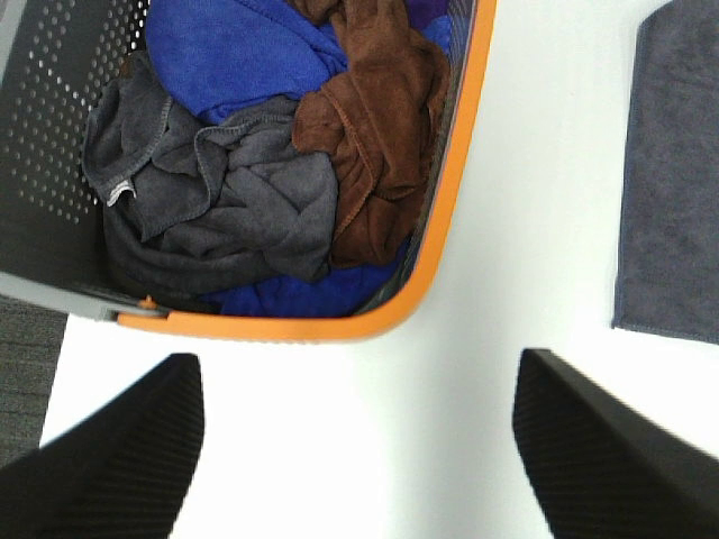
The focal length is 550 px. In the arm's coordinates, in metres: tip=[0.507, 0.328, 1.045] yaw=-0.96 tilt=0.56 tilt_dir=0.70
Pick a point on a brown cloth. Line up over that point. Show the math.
Brown cloth: at (373, 117)
Going straight down, the gripper lands at: (370, 365)
Offset right in the image: about 0.002 m
Offset up in the image: about 0.169 m
Image right, in the arm's axes = (cos(yaw), sin(yaw)) = (cos(-0.96), sin(-0.96)) = (0.574, -0.819)
Image up, in the arm's axes = (-sin(yaw), cos(yaw)) = (0.819, 0.574)
Move = offset right * image right + offset up * image up = 0.002 * (0.574, -0.819) + 0.169 * (0.819, 0.574) = (0.140, 0.095) m
Goal = tip + move = (0.507, 0.328) + (0.140, 0.095) = (0.647, 0.423) m
Distance to move = sqrt(0.140^2 + 0.095^2) = 0.169 m
Lined up already (within 0.02 m)? 0.169 >= 0.02, so no
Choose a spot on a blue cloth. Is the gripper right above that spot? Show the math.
Blue cloth: at (283, 297)
Going straight down, the gripper lands at: (370, 365)
Offset right in the image: about -0.061 m
Offset up in the image: about 0.047 m
Image right, in the arm's axes = (cos(yaw), sin(yaw)) = (cos(-0.96), sin(-0.96)) = (0.574, -0.819)
Image up, in the arm's axes = (-sin(yaw), cos(yaw)) = (0.819, 0.574)
Move = offset right * image right + offset up * image up = -0.061 * (0.574, -0.819) + 0.047 * (0.819, 0.574) = (0.003, 0.077) m
Goal = tip + move = (0.507, 0.328) + (0.003, 0.077) = (0.510, 0.405) m
Distance to move = sqrt(0.003^2 + 0.077^2) = 0.077 m
Lined up (within 0.02 m)? 0.077 >= 0.02, so no
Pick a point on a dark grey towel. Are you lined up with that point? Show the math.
Dark grey towel: at (667, 281)
Going straight down, the gripper lands at: (370, 365)
Offset right in the image: about 0.232 m
Offset up in the image: about 0.067 m
Image right, in the arm's axes = (cos(yaw), sin(yaw)) = (cos(-0.96), sin(-0.96)) = (0.574, -0.819)
Image up, in the arm's axes = (-sin(yaw), cos(yaw)) = (0.819, 0.574)
Move = offset right * image right + offset up * image up = 0.232 * (0.574, -0.819) + 0.067 * (0.819, 0.574) = (0.188, -0.152) m
Goal = tip + move = (0.507, 0.328) + (0.188, -0.152) = (0.695, 0.176) m
Distance to move = sqrt(0.188^2 + (-0.152)^2) = 0.242 m
Lined up (within 0.02 m)? 0.242 >= 0.02, so no
